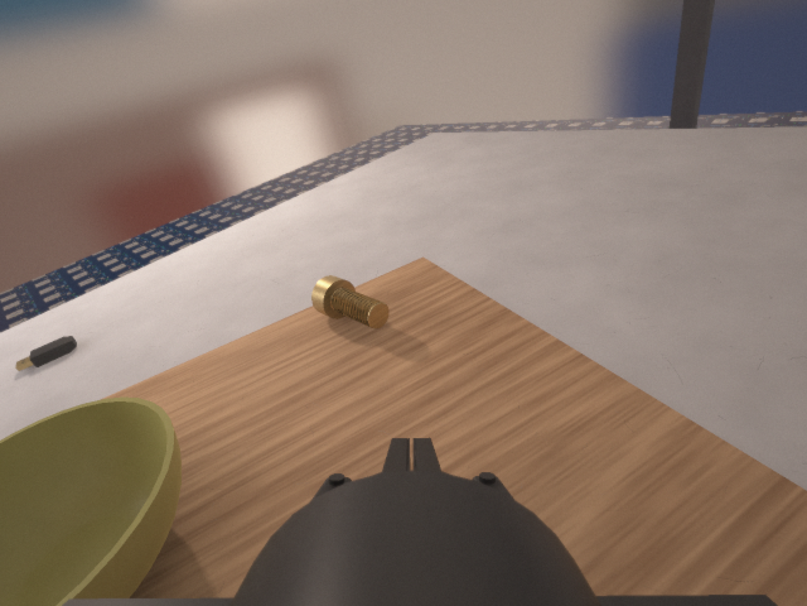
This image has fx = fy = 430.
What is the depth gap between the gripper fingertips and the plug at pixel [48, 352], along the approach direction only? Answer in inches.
8.2 inches
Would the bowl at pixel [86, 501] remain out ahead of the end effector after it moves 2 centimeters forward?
yes
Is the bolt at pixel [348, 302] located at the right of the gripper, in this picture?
no
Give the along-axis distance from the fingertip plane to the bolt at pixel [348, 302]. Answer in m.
0.151 meters
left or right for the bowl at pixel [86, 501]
left
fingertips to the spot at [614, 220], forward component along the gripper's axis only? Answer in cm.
22.8 centimeters
